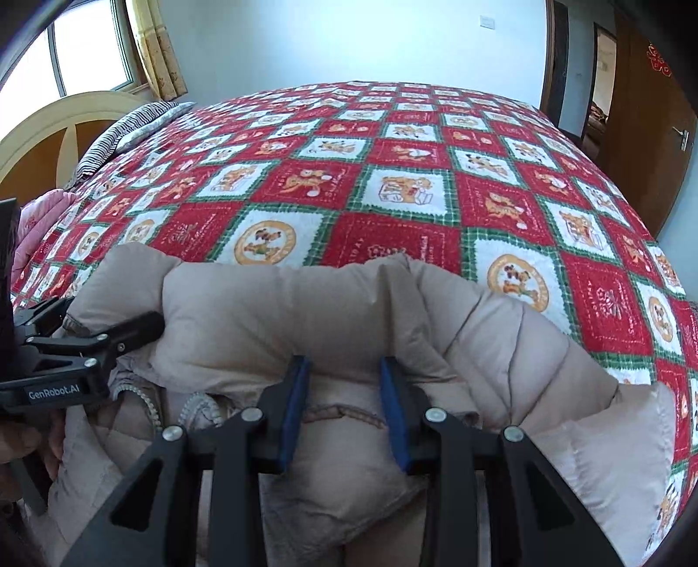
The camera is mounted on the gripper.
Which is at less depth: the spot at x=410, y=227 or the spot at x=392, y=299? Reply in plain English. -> The spot at x=392, y=299.
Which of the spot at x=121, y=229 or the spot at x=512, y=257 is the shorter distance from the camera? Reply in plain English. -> The spot at x=512, y=257, I think.
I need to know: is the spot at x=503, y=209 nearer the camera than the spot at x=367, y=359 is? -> no
